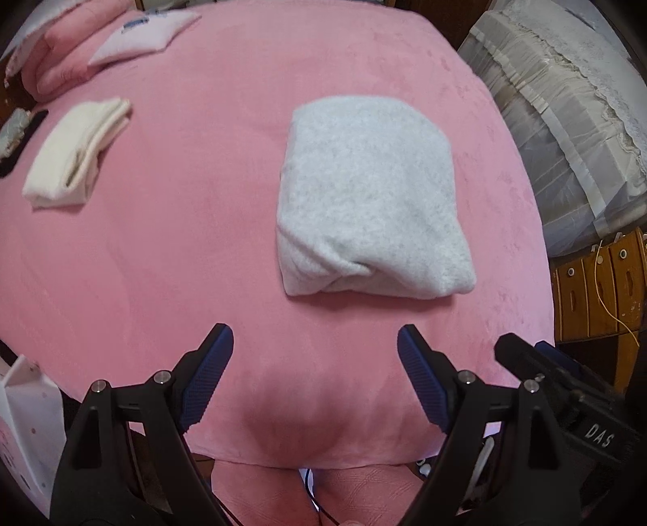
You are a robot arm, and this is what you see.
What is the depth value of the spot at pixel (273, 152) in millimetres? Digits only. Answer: 375
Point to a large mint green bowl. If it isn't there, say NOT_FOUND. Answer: NOT_FOUND
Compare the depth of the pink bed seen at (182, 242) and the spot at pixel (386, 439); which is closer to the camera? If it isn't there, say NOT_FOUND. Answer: spot at pixel (386, 439)
